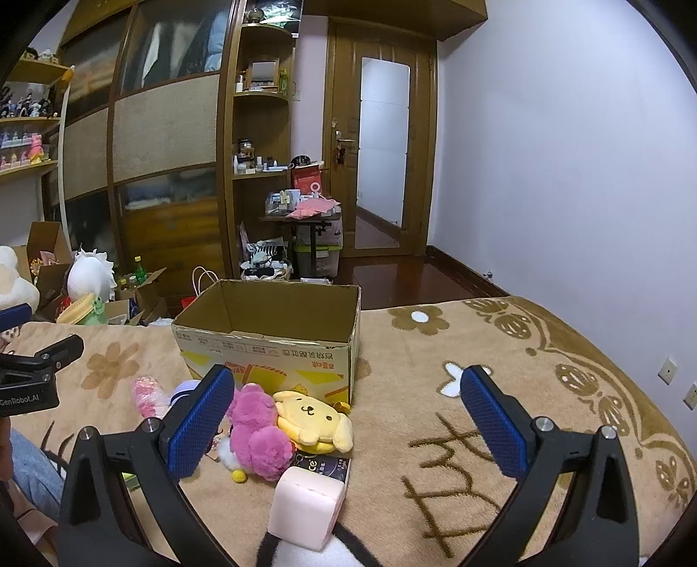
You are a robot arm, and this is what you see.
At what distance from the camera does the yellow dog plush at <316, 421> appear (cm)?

25.3 cm

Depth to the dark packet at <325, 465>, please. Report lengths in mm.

234 mm

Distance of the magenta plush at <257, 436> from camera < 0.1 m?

Nope

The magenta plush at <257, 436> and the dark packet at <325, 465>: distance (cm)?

7.5 cm

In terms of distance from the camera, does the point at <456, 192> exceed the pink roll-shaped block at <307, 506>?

Yep

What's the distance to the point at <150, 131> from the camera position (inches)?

35.6 in

